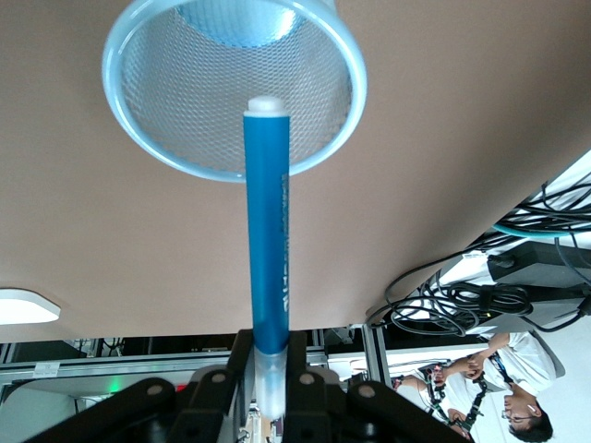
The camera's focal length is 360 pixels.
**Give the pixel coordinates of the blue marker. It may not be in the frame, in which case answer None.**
(268, 230)

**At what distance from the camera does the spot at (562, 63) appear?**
~23.6 centimeters

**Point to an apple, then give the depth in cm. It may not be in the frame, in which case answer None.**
None

